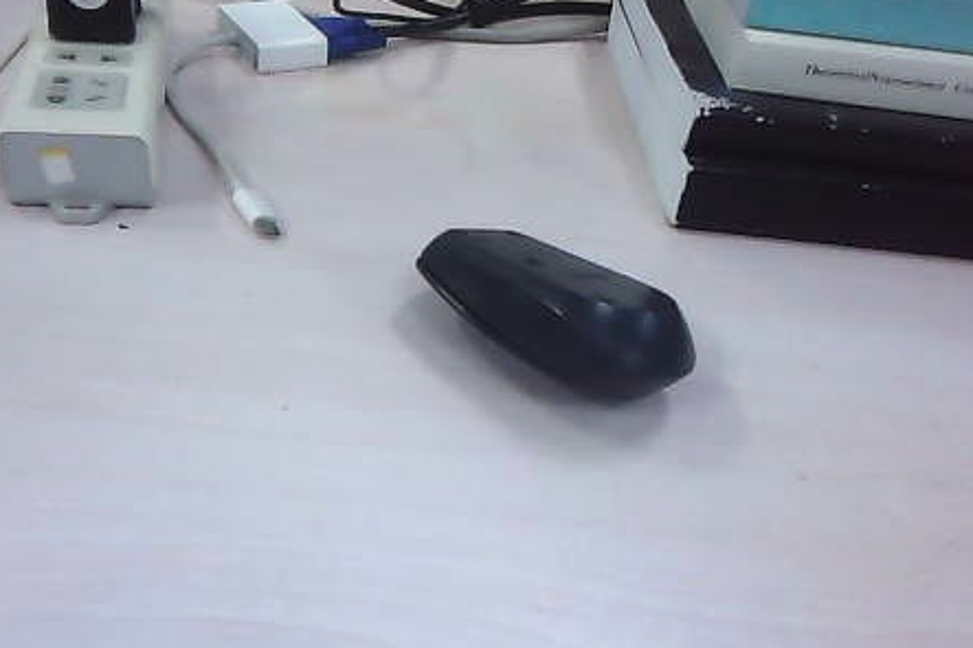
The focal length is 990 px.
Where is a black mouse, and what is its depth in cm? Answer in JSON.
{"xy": [589, 324], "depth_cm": 30.2}
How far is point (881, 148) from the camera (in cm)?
41.0
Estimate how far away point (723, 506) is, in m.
0.29
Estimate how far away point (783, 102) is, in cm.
41.6
